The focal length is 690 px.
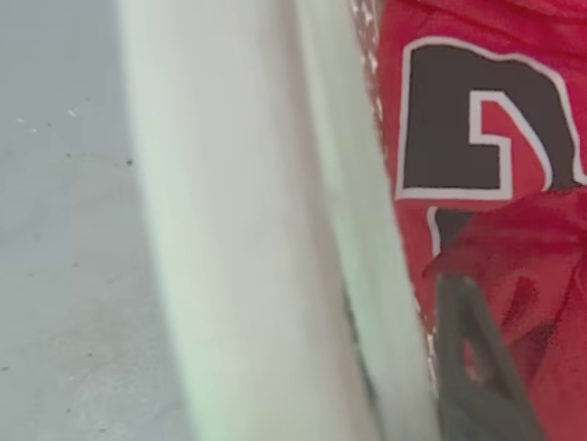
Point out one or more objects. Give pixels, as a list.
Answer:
- white handle [204,192]

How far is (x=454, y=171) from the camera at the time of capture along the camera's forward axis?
0.17m

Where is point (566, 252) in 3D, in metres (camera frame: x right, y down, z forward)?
(0.078, 0.009, 0.186)

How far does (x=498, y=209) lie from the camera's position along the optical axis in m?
0.18

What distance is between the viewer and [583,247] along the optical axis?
186mm

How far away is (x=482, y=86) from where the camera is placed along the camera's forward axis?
178mm

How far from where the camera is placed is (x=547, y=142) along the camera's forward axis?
17.3cm

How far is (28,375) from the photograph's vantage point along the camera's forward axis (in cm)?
23.7

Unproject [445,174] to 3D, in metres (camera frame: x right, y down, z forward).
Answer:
(0.039, -0.012, 0.172)

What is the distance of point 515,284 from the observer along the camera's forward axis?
0.608ft

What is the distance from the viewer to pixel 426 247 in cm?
17.6
